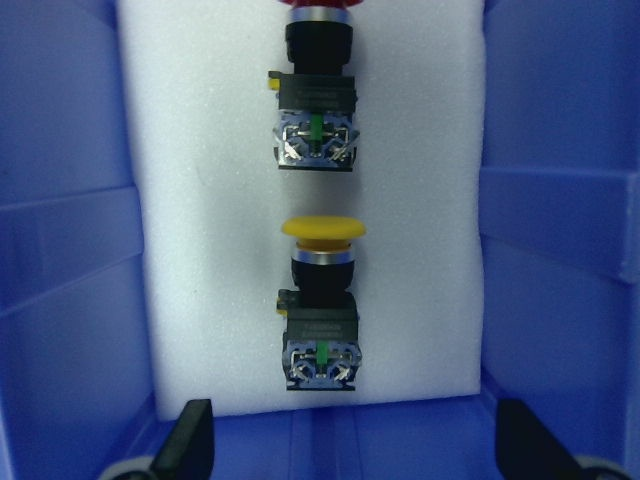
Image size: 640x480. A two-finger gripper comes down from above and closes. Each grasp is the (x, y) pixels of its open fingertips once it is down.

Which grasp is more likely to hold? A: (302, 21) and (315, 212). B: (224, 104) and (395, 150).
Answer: B

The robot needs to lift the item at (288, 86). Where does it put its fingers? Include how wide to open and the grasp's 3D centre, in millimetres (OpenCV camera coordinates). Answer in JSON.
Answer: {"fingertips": [[253, 126], [378, 126]], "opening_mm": 59, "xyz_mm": [-3, -55, 220]}

